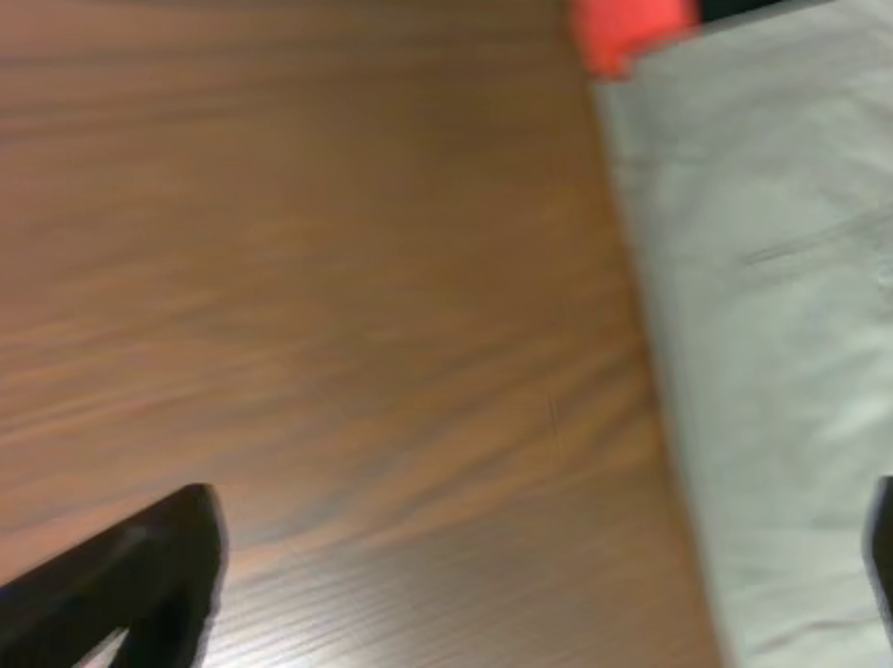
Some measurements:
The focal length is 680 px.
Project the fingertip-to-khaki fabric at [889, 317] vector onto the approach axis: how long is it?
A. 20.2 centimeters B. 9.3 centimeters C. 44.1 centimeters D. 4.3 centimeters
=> A
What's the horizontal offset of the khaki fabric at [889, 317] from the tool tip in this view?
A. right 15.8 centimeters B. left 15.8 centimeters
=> A
